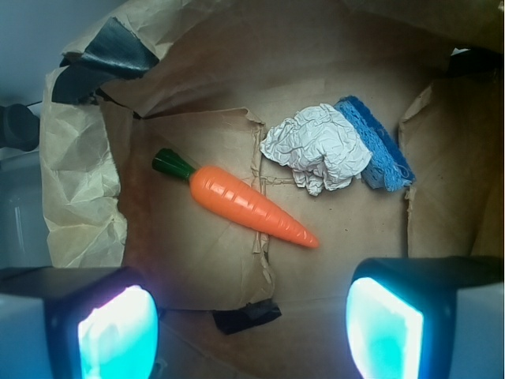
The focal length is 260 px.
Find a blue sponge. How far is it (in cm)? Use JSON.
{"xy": [379, 144], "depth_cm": 16.1}
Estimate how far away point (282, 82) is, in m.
0.19
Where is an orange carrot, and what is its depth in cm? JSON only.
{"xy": [249, 206], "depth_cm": 17.2}
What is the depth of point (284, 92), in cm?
19.2
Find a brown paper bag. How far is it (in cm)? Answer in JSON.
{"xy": [198, 260], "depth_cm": 19.9}
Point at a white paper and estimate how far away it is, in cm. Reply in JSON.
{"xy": [315, 148], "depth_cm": 15.0}
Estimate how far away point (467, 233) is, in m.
0.17
